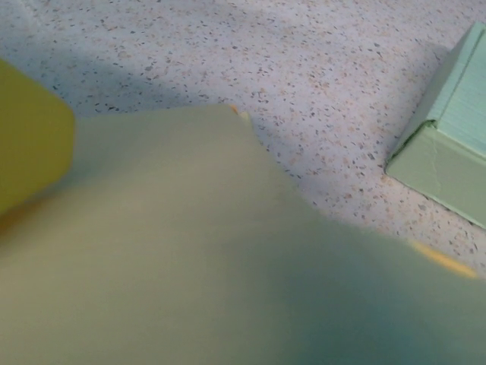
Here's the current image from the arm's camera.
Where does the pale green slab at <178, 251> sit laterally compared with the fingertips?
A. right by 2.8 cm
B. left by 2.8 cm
B. left by 2.8 cm
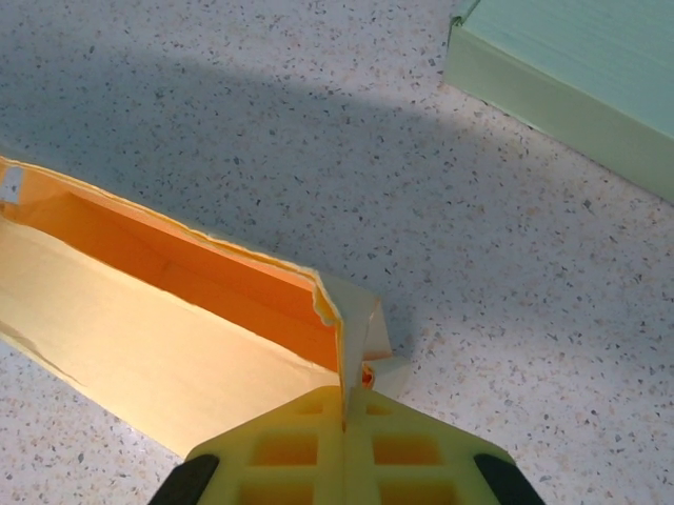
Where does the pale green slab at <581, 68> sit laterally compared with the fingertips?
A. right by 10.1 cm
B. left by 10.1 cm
A. right by 10.1 cm
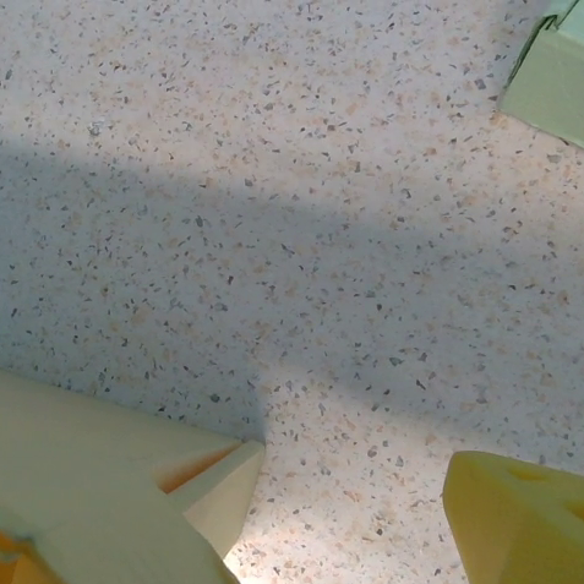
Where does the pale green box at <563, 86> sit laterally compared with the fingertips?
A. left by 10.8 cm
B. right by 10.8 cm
B. right by 10.8 cm
